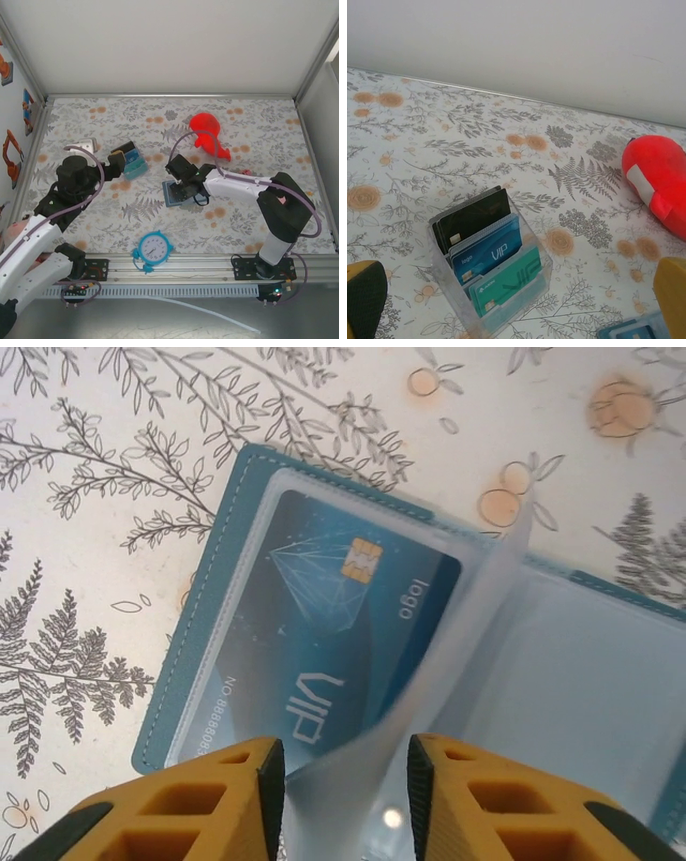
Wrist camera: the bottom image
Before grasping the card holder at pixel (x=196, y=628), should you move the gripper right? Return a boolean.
False
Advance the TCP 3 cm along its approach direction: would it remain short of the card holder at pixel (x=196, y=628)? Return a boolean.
True
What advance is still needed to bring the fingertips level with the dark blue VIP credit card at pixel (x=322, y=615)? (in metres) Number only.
0.039
